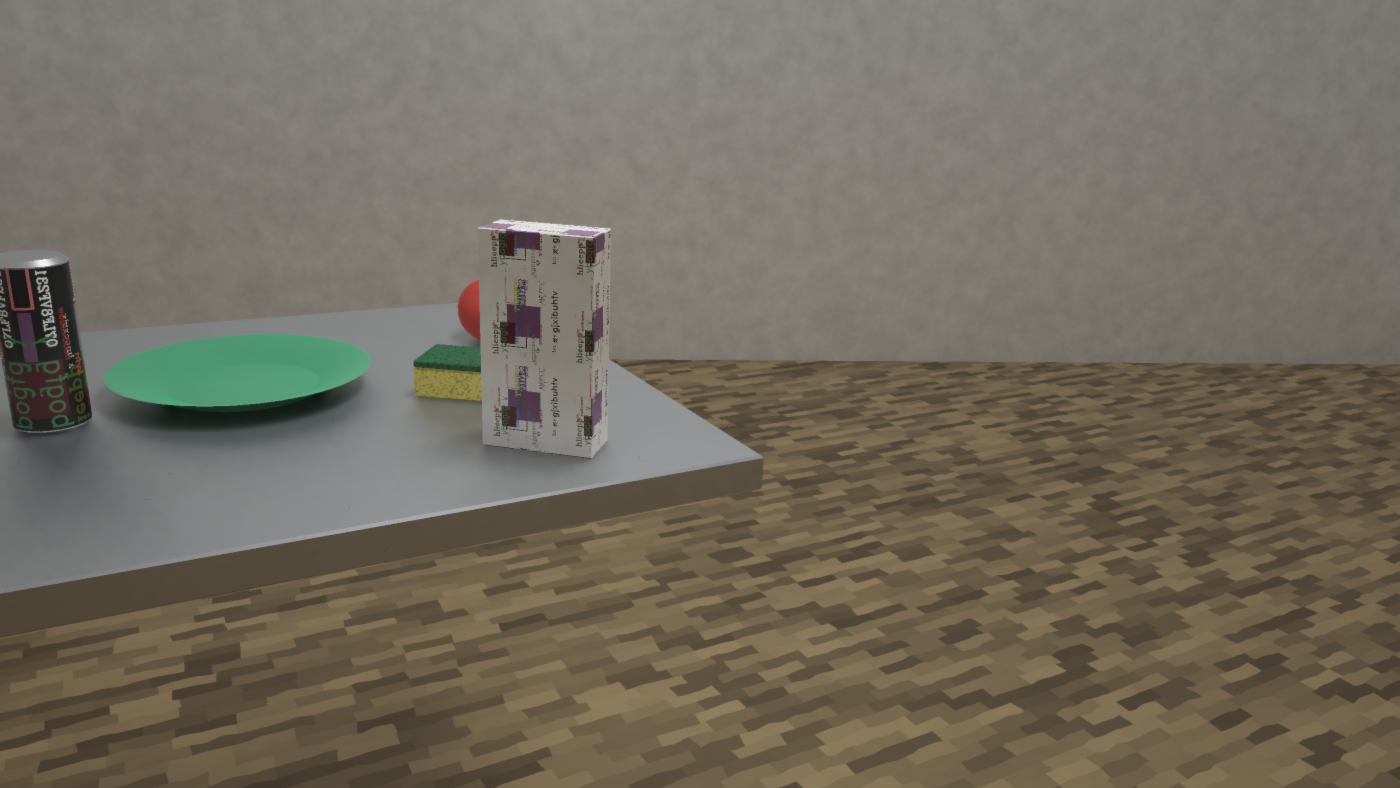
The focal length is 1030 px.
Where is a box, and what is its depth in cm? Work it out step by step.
Position in the image: (544, 336)
Edge pixels: (540, 451), (544, 223)
Apparent size = sqrt((544 - 540)^2 + (451 - 223)^2) = 228 px
Actual size ≈ 17.5 cm
Distance = focal length * actual size / apparent size = 1030 * 17.5 / 228 = 79.1 cm
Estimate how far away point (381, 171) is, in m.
3.27
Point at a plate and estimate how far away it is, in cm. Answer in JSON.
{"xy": [237, 371], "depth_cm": 94.2}
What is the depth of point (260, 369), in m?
0.95
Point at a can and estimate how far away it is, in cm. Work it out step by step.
Position in the image: (41, 344)
Edge pixels: (26, 250), (53, 434)
Apparent size = sqrt((53 - 26)^2 + (434 - 250)^2) = 186 px
Actual size ≈ 13.8 cm
Distance = focal length * actual size / apparent size = 1030 * 13.8 / 186 = 76.4 cm
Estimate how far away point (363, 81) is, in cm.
317.5
